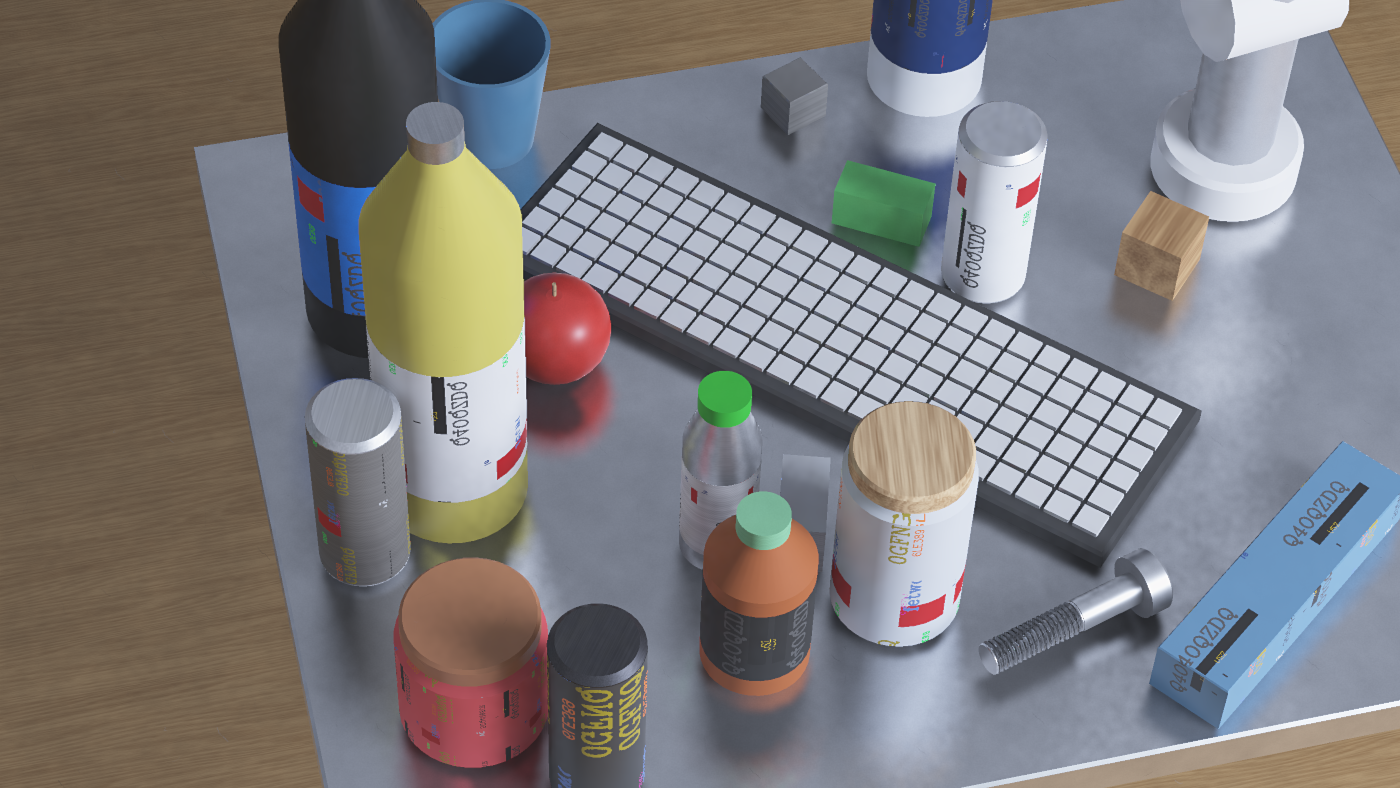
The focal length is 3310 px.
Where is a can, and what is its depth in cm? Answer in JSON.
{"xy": [597, 698], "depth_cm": 172.9}
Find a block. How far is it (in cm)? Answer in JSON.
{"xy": [883, 203], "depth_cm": 206.9}
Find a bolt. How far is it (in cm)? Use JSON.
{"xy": [1085, 611], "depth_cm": 188.4}
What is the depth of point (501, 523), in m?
1.94
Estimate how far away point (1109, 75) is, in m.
2.19
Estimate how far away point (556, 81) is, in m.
3.02
